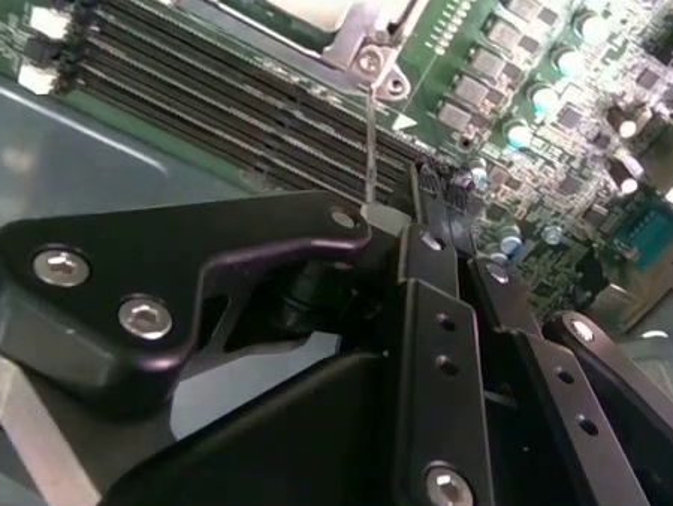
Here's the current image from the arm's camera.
Input: Are the camera and the spot at pixel (501, 166) separated by more than 40 centimeters?
[A] No
[B] Yes
Output: A
Input: depth of the spot at pixel (138, 211) relative to the spot at pixel (341, 503), how much more
[A] 1.3 centimeters
[B] 2.3 centimeters
[C] 0.7 centimeters
Output: B
Input: In this image, is the spot at pixel (262, 464) over 3 centimeters away from the camera?
[A] Yes
[B] No
Output: A
Input: the spot at pixel (299, 207) vs the spot at pixel (12, 105), which is further away
[A] the spot at pixel (299, 207)
[B] the spot at pixel (12, 105)
Output: B
Input: Calculate the distance from the spot at pixel (299, 207) to the spot at pixel (501, 166).
[A] 12.4 centimeters
[B] 37.5 centimeters
[C] 21.6 centimeters
Output: A
